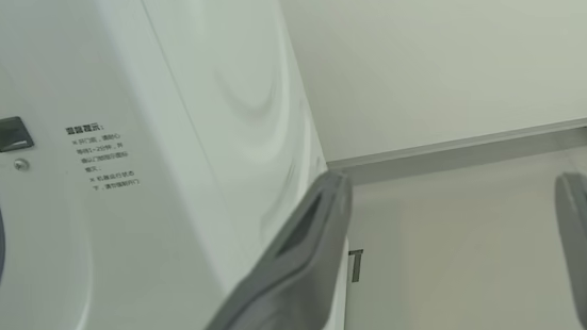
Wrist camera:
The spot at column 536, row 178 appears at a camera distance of 98.3 centimeters.
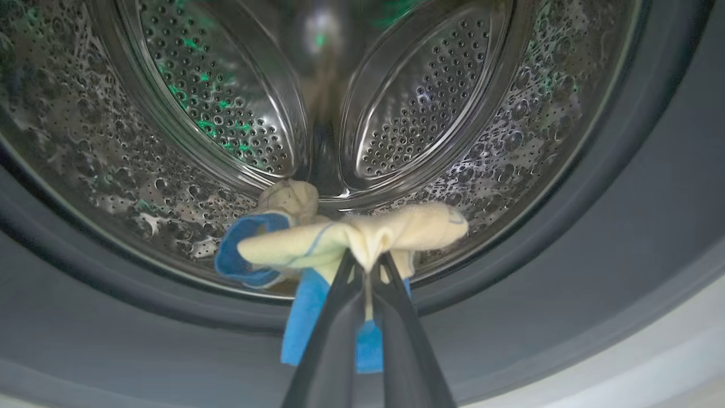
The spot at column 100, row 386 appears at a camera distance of 11.7 centimeters.
